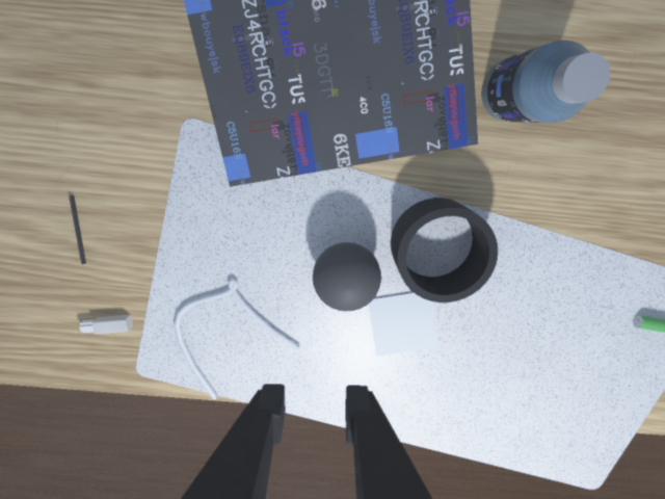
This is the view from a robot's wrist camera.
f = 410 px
**Straight-line distance, the bottle @ (544, 83) to the book @ (334, 81), in centimeters? Reply in plain English.**
Straight-line distance, the bottle @ (544, 83) to the book @ (334, 81): 16.8 centimeters.

**Distance of the plug @ (107, 324) from the lens, in centimeters? Reply in plain English.**
The depth at the plug @ (107, 324) is 43.1 centimeters.

**Does the book @ (334, 81) or the bottle @ (544, 83) sit farther from the camera? Reply in plain English.**
Depth comparison of the book @ (334, 81) and the bottle @ (544, 83): the farther is the book.

**closer to camera: the tile @ (402, 323) or the ball @ (346, 277)? Reply in plain English.**
Out of the tile @ (402, 323) and the ball @ (346, 277), closest to the camera is the ball.

**camera distance: the surface at (564, 53) less than the surface at (458, 140)? Return a boolean.**
True

**What is the distance between the camera and the surface at (149, 324), in centimeters? Reply in plain English.**
The depth at the surface at (149, 324) is 44.5 centimeters.

**Looking at this photo, is the surface at (135, 260) farther from the camera than the surface at (164, 488)? Return a boolean.**
False

